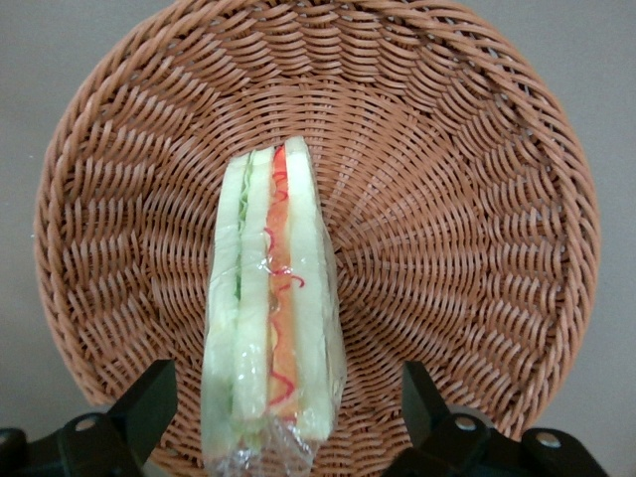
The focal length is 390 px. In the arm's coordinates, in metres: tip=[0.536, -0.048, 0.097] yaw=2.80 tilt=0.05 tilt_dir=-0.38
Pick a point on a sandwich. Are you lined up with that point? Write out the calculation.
Sandwich: at (271, 318)
Spot straight below the gripper: (292, 367)
Gap right in the image ~ -0.006 m
Gap up in the image ~ 0.024 m
Image right, in the arm's axes = (cos(yaw), sin(yaw)) = (cos(2.80), sin(2.80)) = (-0.942, 0.335)
Image up, in the arm's axes = (-sin(yaw), cos(yaw)) = (-0.335, -0.942)
Move = gap right * image right + gap up * image up = -0.006 * (-0.942, 0.335) + 0.024 * (-0.335, -0.942) = (-0.002, -0.025) m
New position = tip + move = (0.536, -0.048) + (-0.002, -0.025) = (0.534, -0.073) m
Distance to move = sqrt((-0.002)**2 + (-0.025)**2) = 0.025 m
Lined up (within 0.02 m)? 0.025 >= 0.02, so no
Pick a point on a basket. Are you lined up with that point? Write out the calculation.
Basket: at (468, 208)
Spot straight below the gripper: (292, 367)
Gap right in the image ~ 0.097 m
Gap up in the image ~ 0.060 m
Image right, in the arm's axes = (cos(yaw), sin(yaw)) = (cos(2.80), sin(2.80)) = (-0.942, 0.335)
Image up, in the arm's axes = (-sin(yaw), cos(yaw)) = (-0.335, -0.942)
Move = gap right * image right + gap up * image up = 0.097 * (-0.942, 0.335) + 0.060 * (-0.335, -0.942) = (-0.111, -0.024) m
New position = tip + move = (0.536, -0.048) + (-0.111, -0.024) = (0.425, -0.072) m
Distance to move = sqrt((-0.111)**2 + (-0.024)**2) = 0.114 m
Lined up (within 0.02 m)? 0.114 >= 0.02, so no
